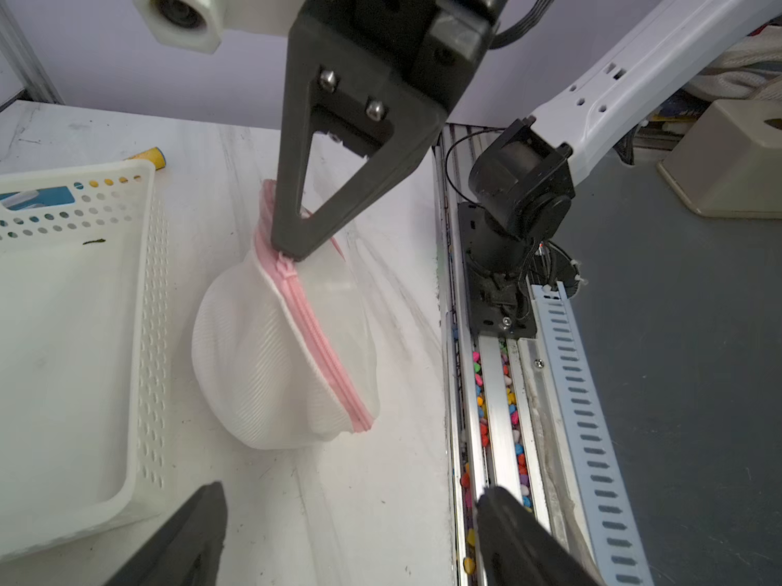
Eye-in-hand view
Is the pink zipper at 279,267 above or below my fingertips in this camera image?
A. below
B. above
B
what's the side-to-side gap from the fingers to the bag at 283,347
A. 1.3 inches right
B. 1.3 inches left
B
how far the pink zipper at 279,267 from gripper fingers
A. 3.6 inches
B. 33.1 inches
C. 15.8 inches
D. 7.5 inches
A
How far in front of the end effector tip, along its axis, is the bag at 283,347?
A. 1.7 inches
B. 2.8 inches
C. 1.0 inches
B
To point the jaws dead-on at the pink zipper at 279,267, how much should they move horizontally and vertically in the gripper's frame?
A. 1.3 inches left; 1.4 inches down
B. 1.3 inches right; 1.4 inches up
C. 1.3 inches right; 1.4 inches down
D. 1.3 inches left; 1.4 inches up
D
